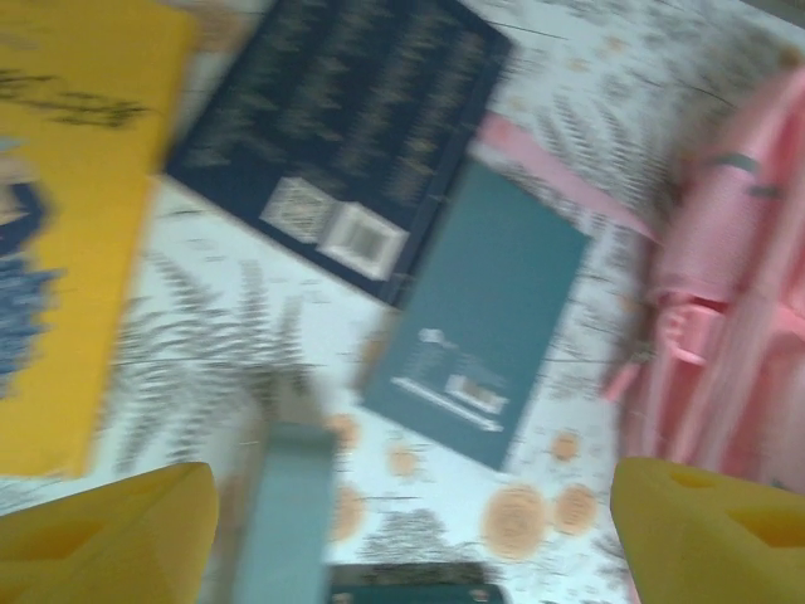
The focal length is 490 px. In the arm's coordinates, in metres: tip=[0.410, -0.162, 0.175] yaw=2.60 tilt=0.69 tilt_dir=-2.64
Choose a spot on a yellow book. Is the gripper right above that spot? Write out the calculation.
Yellow book: at (91, 68)
Spot straight below the gripper: (291, 414)
Error right in the image ~ -0.091 m
Error up in the image ~ 0.151 m
Image right, in the arm's axes = (cos(yaw), sin(yaw)) = (cos(2.60), sin(2.60)) = (-0.857, 0.516)
Image up, in the arm's axes = (-sin(yaw), cos(yaw)) = (-0.516, -0.857)
Move = error right * image right + error up * image up = -0.091 * (-0.857, 0.516) + 0.151 * (-0.516, -0.857) = (0.000, -0.176) m
New position = tip + move = (0.410, -0.162) + (0.000, -0.176) = (0.410, -0.338) m
Length of the move = sqrt(0.000**2 + (-0.176)**2) = 0.176 m
Lined up (within 0.02 m)? 0.176 >= 0.02, so no
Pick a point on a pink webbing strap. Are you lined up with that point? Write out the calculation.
Pink webbing strap: at (501, 135)
Spot straight below the gripper: (291, 414)
Error right in the image ~ 0.122 m
Error up in the image ~ 0.161 m
Image right, in the arm's axes = (cos(yaw), sin(yaw)) = (cos(2.60), sin(2.60)) = (-0.857, 0.516)
Image up, in the arm's axes = (-sin(yaw), cos(yaw)) = (-0.516, -0.857)
Move = error right * image right + error up * image up = 0.122 * (-0.857, 0.516) + 0.161 * (-0.516, -0.857) = (-0.188, -0.075) m
New position = tip + move = (0.410, -0.162) + (-0.188, -0.075) = (0.222, -0.237) m
Length of the move = sqrt((-0.188)**2 + (-0.075)**2) = 0.202 m
Lined up (within 0.02 m)? 0.202 >= 0.02, so no
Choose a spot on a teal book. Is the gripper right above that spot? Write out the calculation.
Teal book: at (454, 378)
Spot straight below the gripper: (291, 414)
Error right in the image ~ 0.083 m
Error up in the image ~ 0.016 m
Image right, in the arm's axes = (cos(yaw), sin(yaw)) = (cos(2.60), sin(2.60)) = (-0.857, 0.516)
Image up, in the arm's axes = (-sin(yaw), cos(yaw)) = (-0.516, -0.857)
Move = error right * image right + error up * image up = 0.083 * (-0.857, 0.516) + 0.016 * (-0.516, -0.857) = (-0.079, 0.029) m
New position = tip + move = (0.410, -0.162) + (-0.079, 0.029) = (0.331, -0.133) m
Length of the move = sqrt((-0.079)**2 + 0.029**2) = 0.084 m
Lined up (within 0.02 m)? 0.084 >= 0.02, so no
